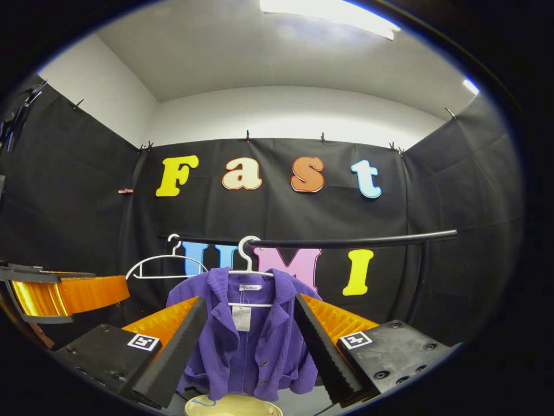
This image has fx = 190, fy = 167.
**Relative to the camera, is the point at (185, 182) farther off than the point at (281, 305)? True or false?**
true

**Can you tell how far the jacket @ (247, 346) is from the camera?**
approximately 34.8 centimeters

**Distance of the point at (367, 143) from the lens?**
approximately 124.3 centimeters

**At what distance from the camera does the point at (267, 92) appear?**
approximately 172.7 centimeters

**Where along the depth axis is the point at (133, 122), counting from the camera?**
approximately 129.1 centimeters

